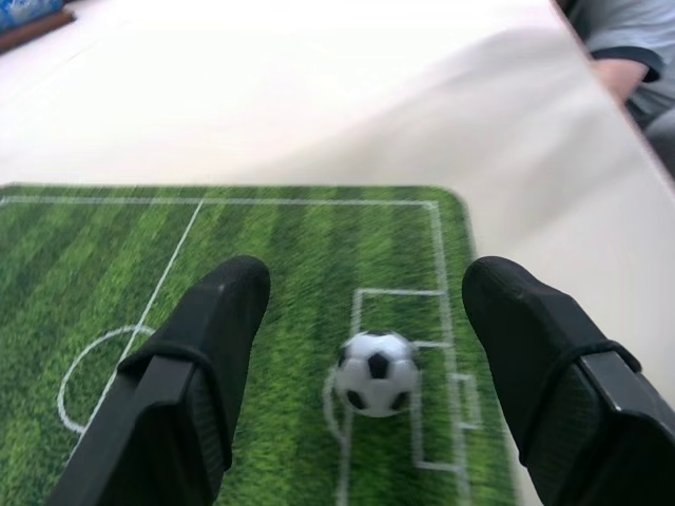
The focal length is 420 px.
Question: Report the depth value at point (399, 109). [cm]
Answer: 26.0 cm

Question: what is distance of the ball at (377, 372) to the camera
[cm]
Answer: 11.1 cm

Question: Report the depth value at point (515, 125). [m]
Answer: 0.238 m

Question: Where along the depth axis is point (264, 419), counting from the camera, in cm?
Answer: 12.7 cm

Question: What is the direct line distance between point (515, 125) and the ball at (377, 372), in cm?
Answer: 18.9 cm

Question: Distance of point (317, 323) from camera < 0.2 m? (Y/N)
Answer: Y

